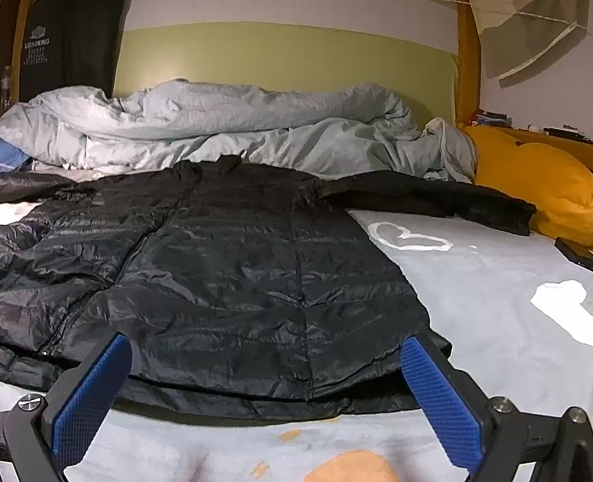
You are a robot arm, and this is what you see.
What distance is there between the surface at (x=31, y=28) and the surface at (x=423, y=170)? I'd say 170.6 cm.
Which is the more faraway one, the surface at (x=501, y=332) or the surface at (x=423, y=170)? The surface at (x=423, y=170) is further away.
Could you estimate how far the surface at (x=31, y=28) is from the camera? That's 79.9 cm.
Find how much deeper the surface at (x=475, y=162) is than the surface at (x=111, y=433) in this image. 72.9 cm behind.
Camera-to-surface at (x=106, y=447) range? The surface at (x=106, y=447) sits about 13.2 cm away.
Give me the depth of the surface at (x=440, y=422). Somewhere near 7.5 cm.
